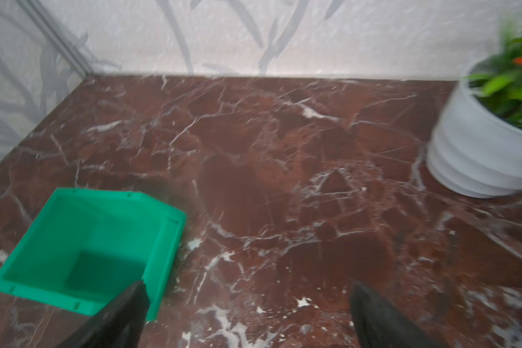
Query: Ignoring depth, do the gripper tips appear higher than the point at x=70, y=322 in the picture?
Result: yes
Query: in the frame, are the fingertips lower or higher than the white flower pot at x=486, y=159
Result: lower
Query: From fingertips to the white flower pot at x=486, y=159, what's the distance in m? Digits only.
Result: 0.273
